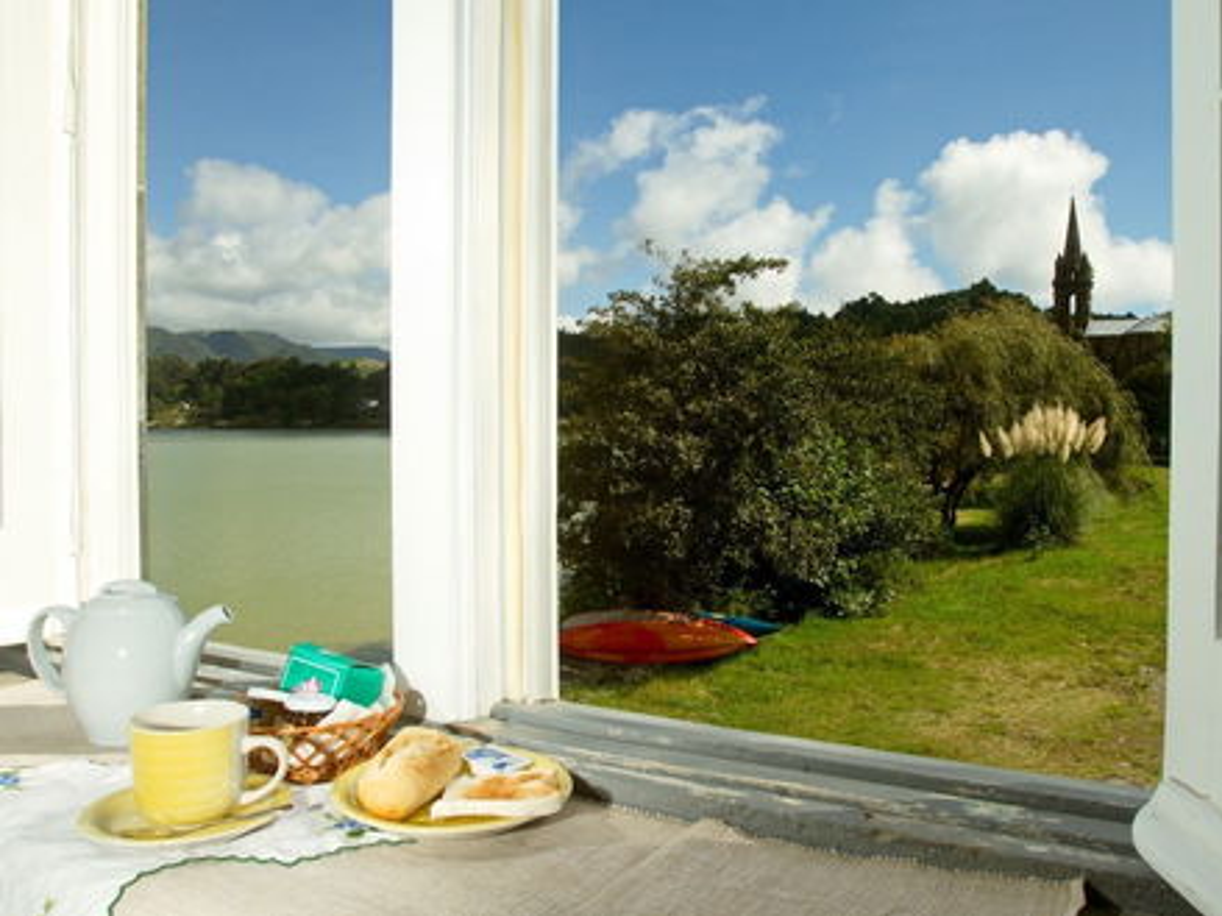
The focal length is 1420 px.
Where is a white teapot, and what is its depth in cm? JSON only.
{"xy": [121, 655], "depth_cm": 126.8}
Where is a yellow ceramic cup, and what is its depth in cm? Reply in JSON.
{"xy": [196, 761], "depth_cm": 113.8}
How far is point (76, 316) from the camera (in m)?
1.500
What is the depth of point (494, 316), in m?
1.340
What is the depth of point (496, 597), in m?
1.341
